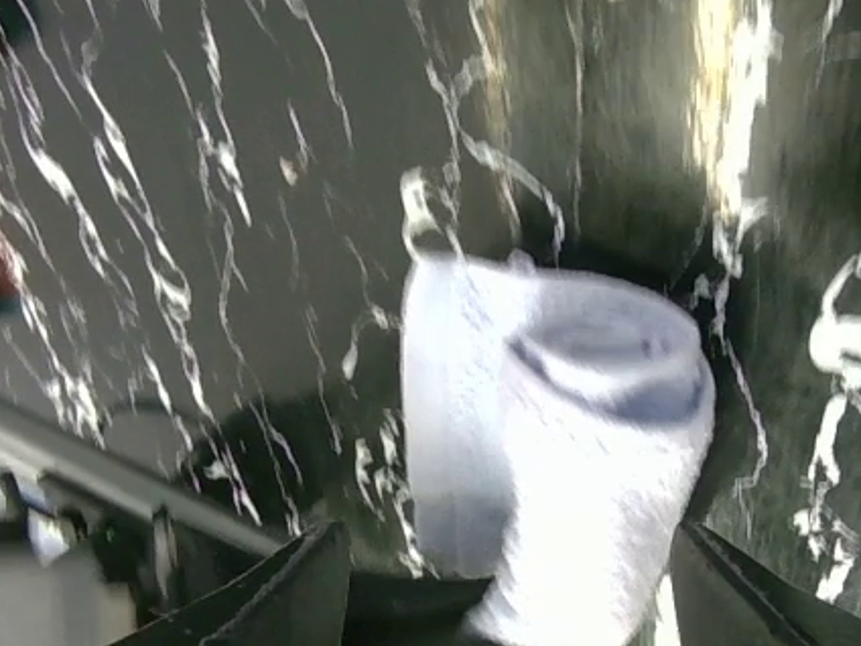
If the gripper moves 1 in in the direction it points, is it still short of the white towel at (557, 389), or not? yes
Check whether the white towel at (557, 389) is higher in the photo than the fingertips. yes
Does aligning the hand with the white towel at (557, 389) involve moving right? yes
